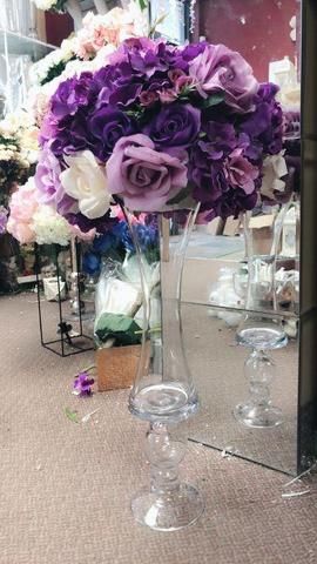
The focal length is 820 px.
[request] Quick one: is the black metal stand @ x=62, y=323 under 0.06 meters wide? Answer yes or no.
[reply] no
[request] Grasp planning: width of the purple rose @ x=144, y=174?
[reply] 12.1 centimeters
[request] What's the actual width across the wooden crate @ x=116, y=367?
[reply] 15.6 centimeters
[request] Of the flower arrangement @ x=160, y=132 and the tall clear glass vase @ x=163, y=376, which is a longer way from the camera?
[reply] the tall clear glass vase
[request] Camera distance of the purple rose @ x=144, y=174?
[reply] 134.6 centimeters
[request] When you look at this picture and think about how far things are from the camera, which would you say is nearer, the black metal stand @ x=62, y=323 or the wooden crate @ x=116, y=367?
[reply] the wooden crate
